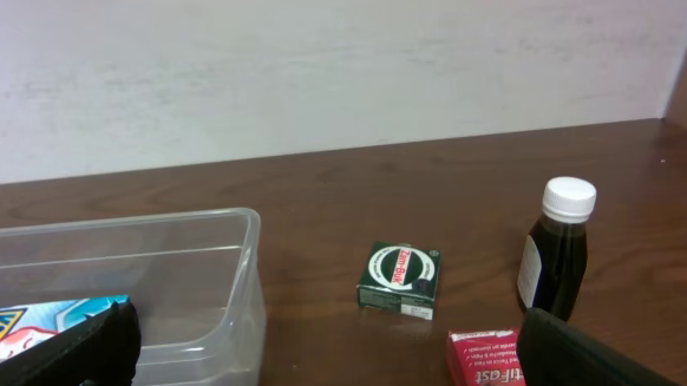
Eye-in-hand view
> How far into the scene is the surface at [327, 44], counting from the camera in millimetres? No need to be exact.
As far as I can tell, the surface at [327, 44] is 532 mm from the camera.
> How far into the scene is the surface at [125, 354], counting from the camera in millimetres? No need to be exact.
As far as I can tell, the surface at [125, 354] is 86 mm from the camera.
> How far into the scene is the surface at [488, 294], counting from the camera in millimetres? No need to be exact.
As far as I can tell, the surface at [488, 294] is 327 mm from the camera.
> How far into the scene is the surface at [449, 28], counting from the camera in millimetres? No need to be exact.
As far as I can tell, the surface at [449, 28] is 536 mm from the camera.
